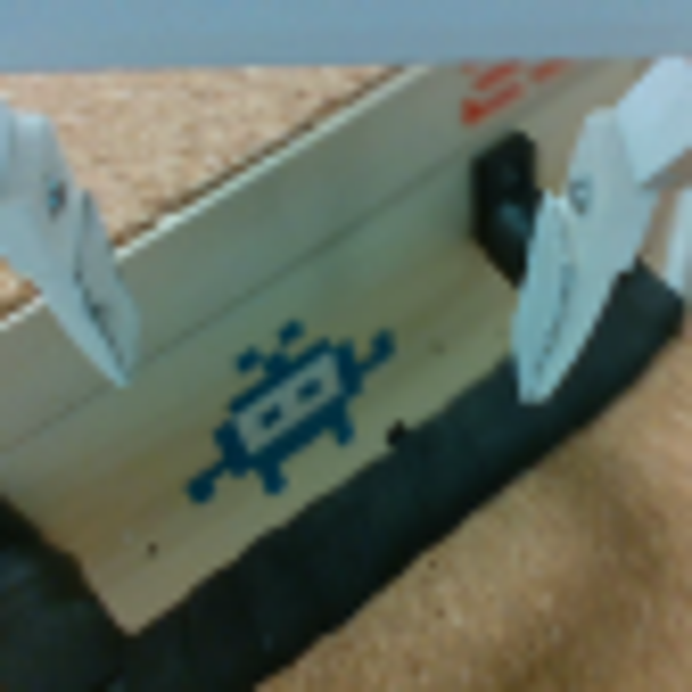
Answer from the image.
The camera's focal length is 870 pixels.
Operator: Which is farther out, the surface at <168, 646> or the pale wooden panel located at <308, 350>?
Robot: pale wooden panel located at <308, 350>
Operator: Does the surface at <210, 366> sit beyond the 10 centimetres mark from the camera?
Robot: yes
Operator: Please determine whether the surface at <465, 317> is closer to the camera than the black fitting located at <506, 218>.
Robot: no
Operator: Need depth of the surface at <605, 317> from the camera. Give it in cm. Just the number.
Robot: 25.2
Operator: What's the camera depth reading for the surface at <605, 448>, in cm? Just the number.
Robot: 39.9
